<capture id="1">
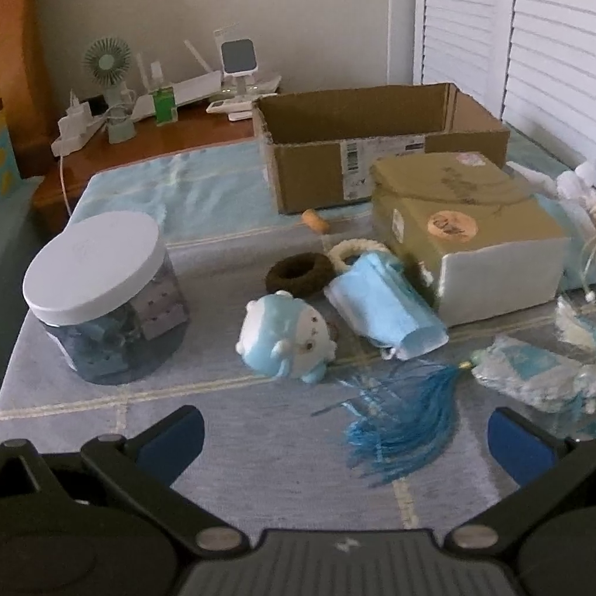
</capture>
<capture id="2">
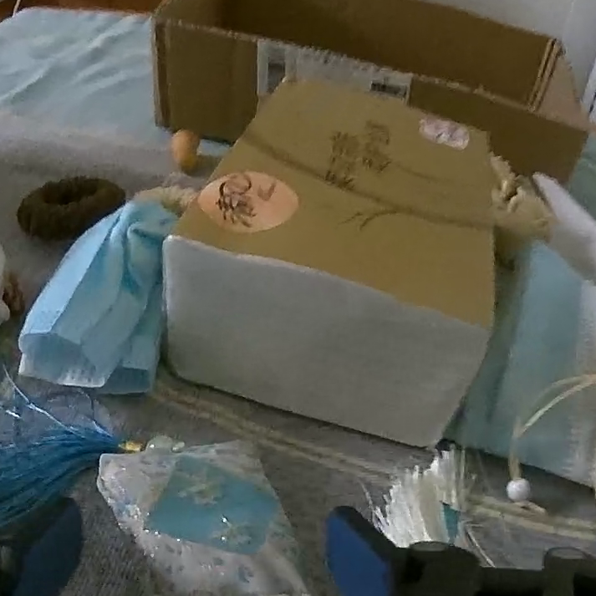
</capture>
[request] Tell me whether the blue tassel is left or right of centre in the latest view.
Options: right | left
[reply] left
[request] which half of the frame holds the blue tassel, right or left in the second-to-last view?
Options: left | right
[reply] right
